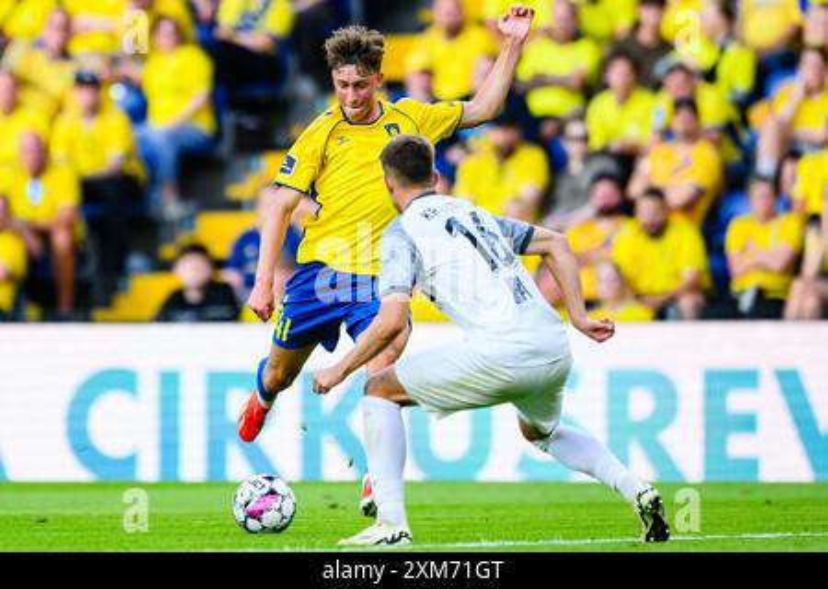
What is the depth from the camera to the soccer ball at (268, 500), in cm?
892.2
